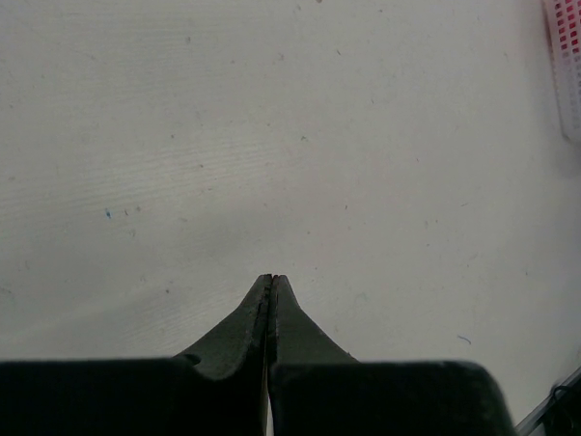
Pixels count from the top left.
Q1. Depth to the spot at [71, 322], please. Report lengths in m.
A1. It's 0.227 metres away.

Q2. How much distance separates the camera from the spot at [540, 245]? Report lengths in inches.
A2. About 18.8 inches from the camera.

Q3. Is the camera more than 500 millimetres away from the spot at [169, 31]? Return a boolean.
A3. false

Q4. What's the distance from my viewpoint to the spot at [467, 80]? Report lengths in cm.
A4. 41.7 centimetres, roughly.

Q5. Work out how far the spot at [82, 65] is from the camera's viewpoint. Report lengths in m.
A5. The camera is 0.235 metres from the spot at [82, 65].

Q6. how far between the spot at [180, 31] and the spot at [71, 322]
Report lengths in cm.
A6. Straight line: 20.7 centimetres.

